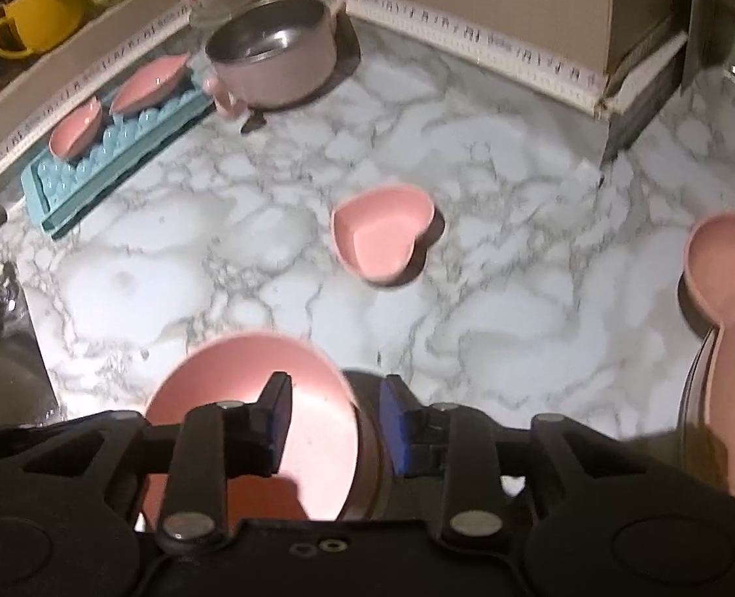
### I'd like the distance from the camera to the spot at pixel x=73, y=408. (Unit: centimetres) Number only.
33.0

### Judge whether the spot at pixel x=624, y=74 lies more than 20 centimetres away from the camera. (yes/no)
yes

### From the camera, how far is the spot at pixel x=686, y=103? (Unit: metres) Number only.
0.348

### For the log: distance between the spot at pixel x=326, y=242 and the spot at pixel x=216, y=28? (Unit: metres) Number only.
0.298

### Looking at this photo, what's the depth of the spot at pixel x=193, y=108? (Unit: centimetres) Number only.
45.0

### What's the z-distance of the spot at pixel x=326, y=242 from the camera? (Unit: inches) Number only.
13.9

